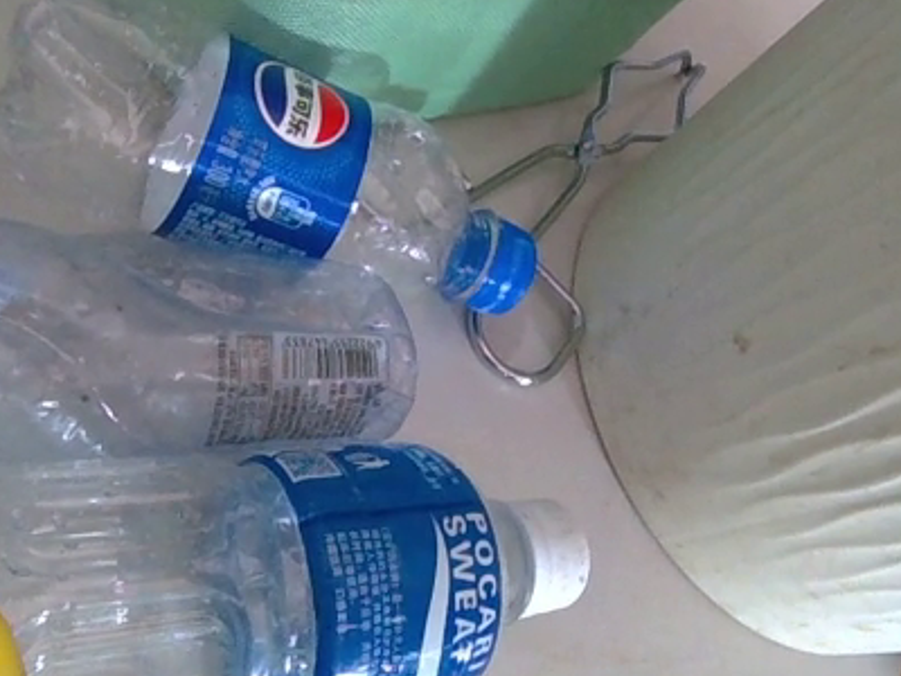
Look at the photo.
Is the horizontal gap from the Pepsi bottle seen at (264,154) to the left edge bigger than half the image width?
No
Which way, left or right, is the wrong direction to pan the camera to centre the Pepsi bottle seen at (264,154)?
Right
